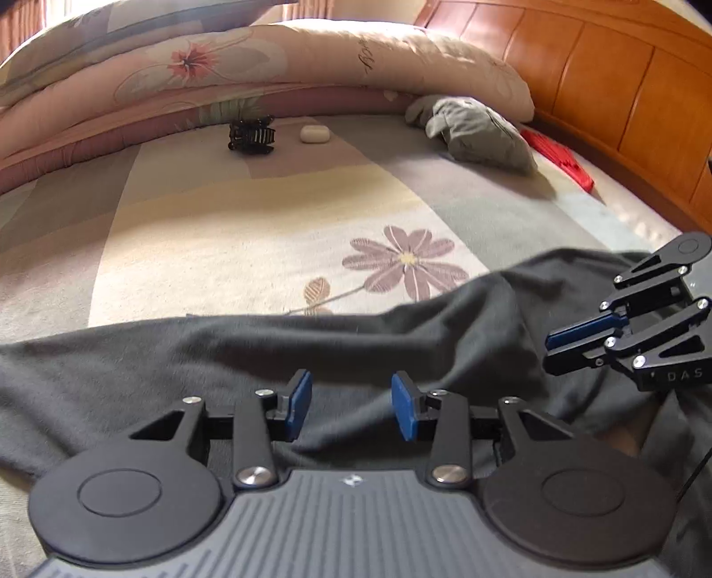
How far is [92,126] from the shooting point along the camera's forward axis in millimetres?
403

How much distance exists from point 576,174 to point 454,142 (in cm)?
31.9

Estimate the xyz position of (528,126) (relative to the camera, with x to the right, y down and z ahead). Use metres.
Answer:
(0.561, -0.551, 0.839)

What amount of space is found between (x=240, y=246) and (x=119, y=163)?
358 millimetres

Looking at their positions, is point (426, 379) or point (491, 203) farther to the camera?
point (491, 203)

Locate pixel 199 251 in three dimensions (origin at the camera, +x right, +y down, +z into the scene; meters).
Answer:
(-0.137, -0.043, 0.272)

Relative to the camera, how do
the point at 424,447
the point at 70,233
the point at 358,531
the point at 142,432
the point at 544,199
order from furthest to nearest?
the point at 544,199
the point at 70,233
the point at 424,447
the point at 142,432
the point at 358,531

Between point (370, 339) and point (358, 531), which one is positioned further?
point (370, 339)

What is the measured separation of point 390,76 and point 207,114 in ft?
1.22

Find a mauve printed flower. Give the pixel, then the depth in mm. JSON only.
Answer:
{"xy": [403, 262], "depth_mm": 289}

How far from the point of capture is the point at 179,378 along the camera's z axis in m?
0.18

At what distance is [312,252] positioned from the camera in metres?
0.29

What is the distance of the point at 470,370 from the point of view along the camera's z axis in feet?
0.65

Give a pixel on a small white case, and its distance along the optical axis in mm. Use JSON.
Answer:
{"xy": [314, 134], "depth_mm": 483}

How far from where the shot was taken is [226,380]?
186 millimetres

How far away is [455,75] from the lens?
612mm

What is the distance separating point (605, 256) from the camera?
32.8cm

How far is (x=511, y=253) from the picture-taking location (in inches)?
12.37

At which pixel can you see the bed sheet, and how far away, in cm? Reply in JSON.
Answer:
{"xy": [214, 231], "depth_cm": 29.5}

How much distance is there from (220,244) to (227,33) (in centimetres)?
47.0

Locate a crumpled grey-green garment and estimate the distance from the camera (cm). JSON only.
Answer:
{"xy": [476, 129], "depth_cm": 44.1}

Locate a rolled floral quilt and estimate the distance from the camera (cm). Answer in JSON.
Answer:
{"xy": [267, 67], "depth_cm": 46.4}
